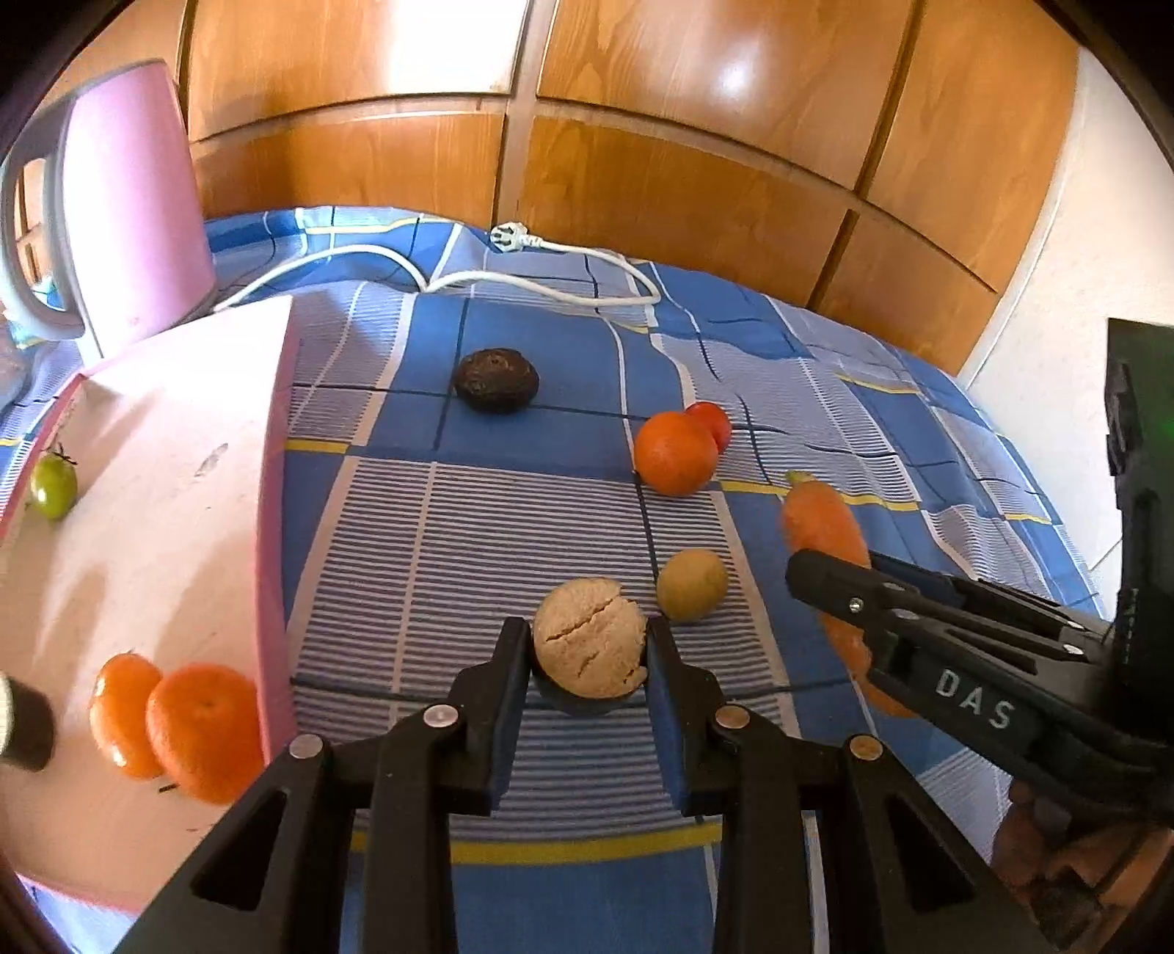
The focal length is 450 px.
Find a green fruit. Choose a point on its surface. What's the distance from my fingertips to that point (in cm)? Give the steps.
Where the fingertips would meet: at (581, 629), depth: about 13.1 cm
Green fruit: at (690, 584), depth: about 15.6 cm
Ahead = object depth - fingertip depth = 15.6 - 13.1 = 2.5 cm
Right of the fingertips: about 3.9 cm
Down from the fingertips: about -0.9 cm
Straight-line distance = sqrt(ahead^2 + right^2 + down^2) = sqrt(2.5^2 + 3.9^2 + (-0.9)^2) = 4.7 cm
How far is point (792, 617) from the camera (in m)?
0.174
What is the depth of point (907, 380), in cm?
39.8
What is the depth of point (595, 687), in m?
0.105
